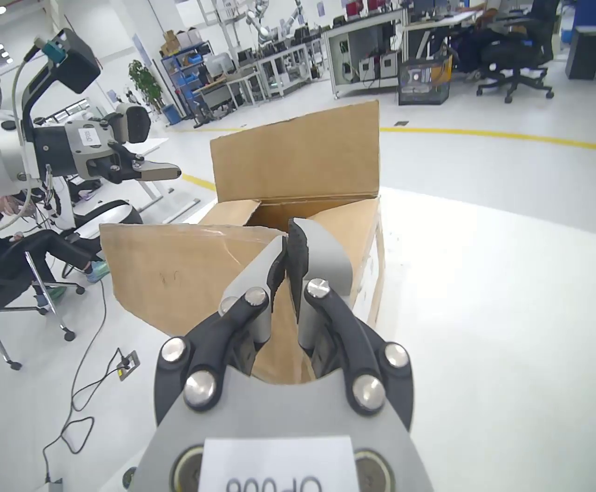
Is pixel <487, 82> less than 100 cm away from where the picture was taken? No.
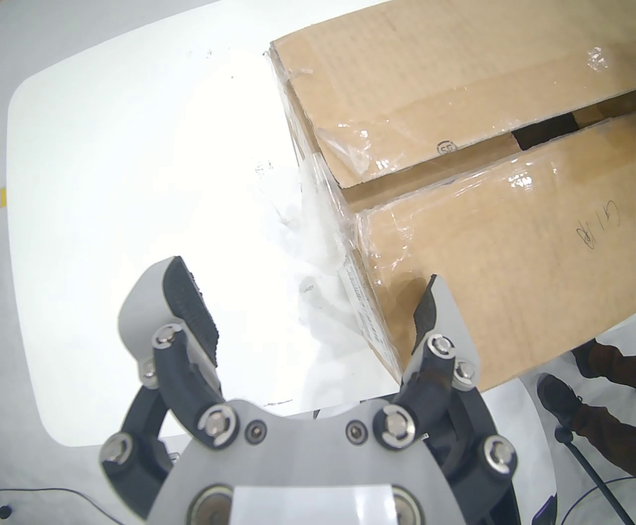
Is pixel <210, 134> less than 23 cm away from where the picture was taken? No.
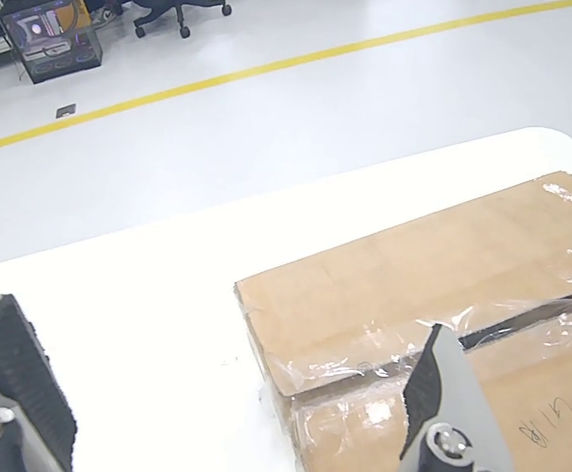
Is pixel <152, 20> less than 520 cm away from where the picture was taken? Yes.
